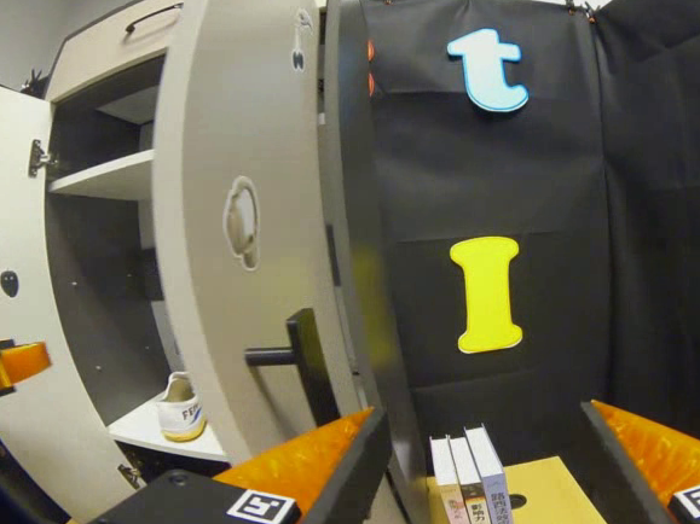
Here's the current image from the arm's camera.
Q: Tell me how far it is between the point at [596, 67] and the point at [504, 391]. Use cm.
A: Roughly 110.7 centimetres in a straight line.
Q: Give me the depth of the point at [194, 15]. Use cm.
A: I'd estimate 14.6 centimetres.
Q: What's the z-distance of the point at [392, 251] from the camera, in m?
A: That's 0.924 metres.
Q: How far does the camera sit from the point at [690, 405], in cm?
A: Maybe 57.4 centimetres.
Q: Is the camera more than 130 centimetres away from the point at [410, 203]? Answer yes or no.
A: No.
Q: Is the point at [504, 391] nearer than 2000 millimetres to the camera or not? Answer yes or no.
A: Yes.
